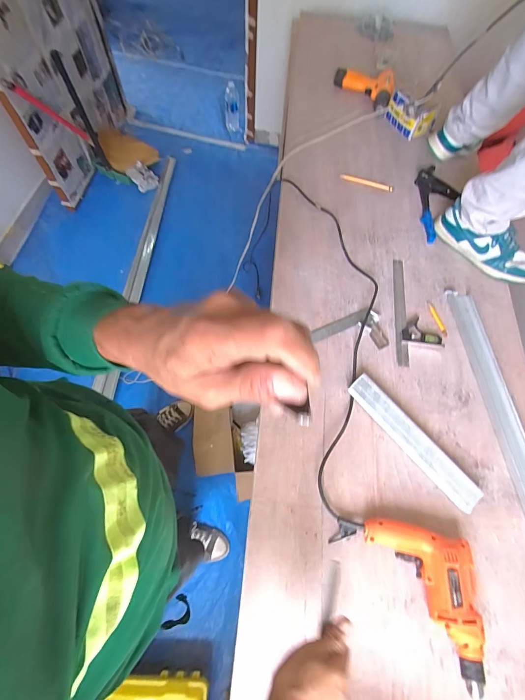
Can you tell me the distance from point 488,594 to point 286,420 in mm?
461

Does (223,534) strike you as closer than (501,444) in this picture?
No

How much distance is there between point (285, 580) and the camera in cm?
58.9

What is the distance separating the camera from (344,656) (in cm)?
41.9

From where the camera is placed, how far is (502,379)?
2.415ft

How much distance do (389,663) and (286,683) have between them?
0.260 m

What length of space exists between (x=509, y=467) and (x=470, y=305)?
1.208 ft

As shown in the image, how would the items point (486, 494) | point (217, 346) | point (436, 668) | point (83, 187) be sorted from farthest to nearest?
point (83, 187) → point (486, 494) → point (436, 668) → point (217, 346)

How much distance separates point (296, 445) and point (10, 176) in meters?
1.756

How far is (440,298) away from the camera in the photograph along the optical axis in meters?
0.816

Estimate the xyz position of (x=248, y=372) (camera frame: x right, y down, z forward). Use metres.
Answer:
(-0.008, 0.013, 0.201)

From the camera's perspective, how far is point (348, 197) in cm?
97.2

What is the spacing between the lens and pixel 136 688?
91.4 cm

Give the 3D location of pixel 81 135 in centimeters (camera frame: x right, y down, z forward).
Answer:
(-90.3, -107.2, 167.8)

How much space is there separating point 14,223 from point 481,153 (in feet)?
7.064

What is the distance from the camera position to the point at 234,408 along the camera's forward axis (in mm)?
1296

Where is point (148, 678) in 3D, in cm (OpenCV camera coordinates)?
(-31.7, 91.5, 93.5)

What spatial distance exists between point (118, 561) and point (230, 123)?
7.311ft

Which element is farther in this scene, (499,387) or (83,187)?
(83,187)

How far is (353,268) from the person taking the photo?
835mm

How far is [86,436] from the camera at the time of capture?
12.47 inches

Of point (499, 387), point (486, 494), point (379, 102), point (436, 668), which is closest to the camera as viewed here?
point (436, 668)

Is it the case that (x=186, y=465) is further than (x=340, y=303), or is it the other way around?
(x=186, y=465)
